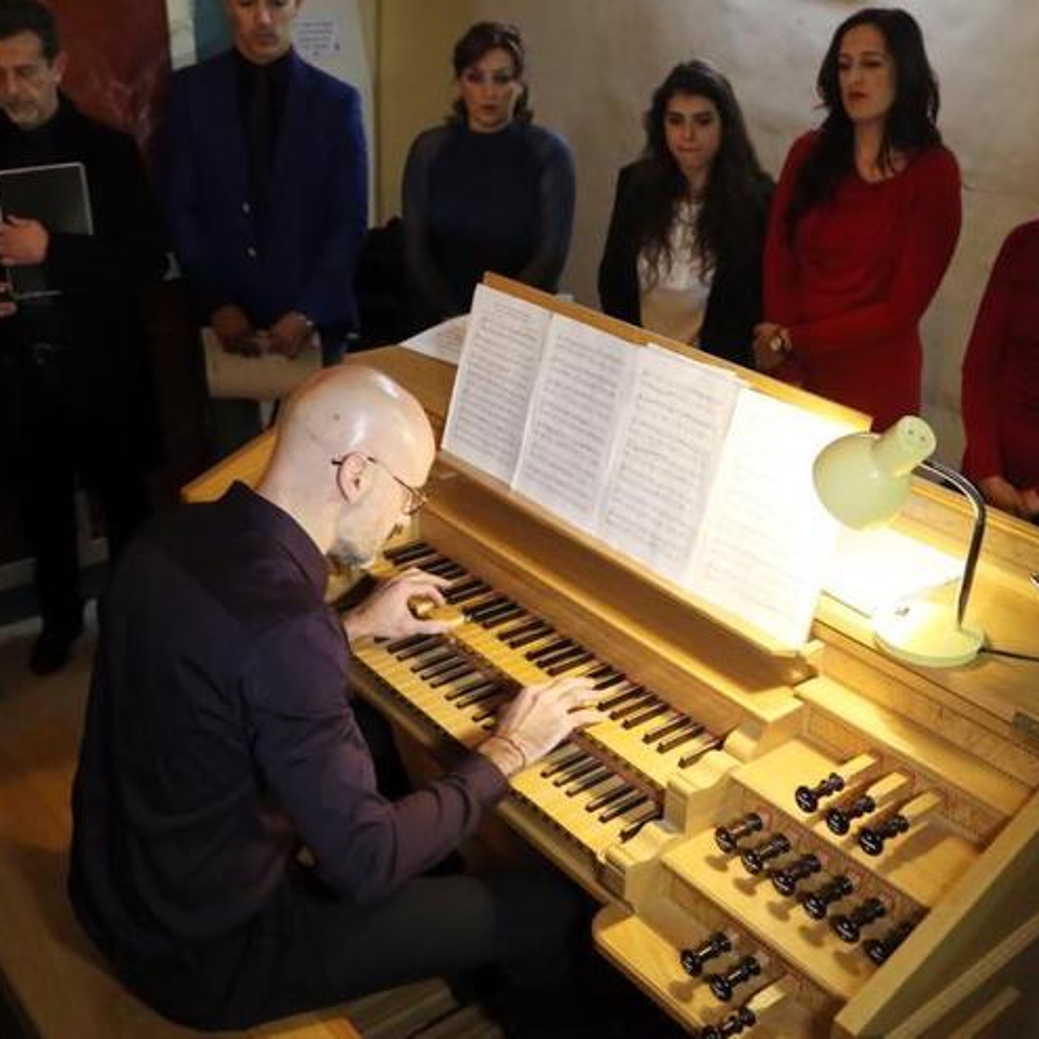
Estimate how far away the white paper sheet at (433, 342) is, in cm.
325.4
